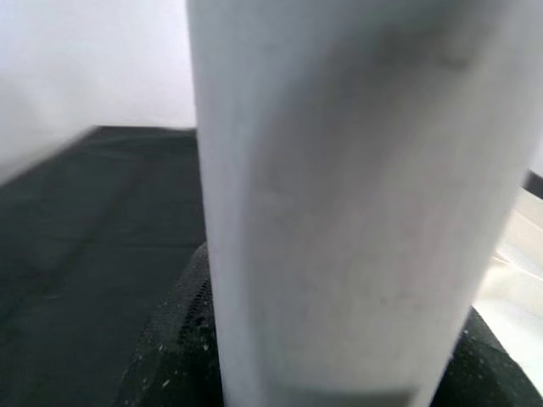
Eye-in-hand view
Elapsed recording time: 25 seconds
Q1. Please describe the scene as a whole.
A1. A smooth, pale grey object fills the centre of the view and is out of focus. A dark, flat surface lies to the left beneath a plain white background, and pale, folded-looking material is visible at the right. Black, speckled parts appear near the bottom on either side of the central object.

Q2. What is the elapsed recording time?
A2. The elapsed recording time is 25 seconds.

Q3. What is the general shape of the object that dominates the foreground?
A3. A tapered column, narrower at the bottom

Q4. What's the front-to-back distance from the point at x=357, y=195 to the surface at x=83, y=245, relative to the camera? (Unit: inches) Leave out the unit.
A4. 10.3

Q5. Measure how far the point at x=357, y=195 and the surface at x=183, y=297 are from each other. (Unit: inches) Leave out the unit.
A5. 1.6

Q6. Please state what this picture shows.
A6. The picture shows a blurry close-up of a smooth, pale grey object in front of dark and white surfaces.

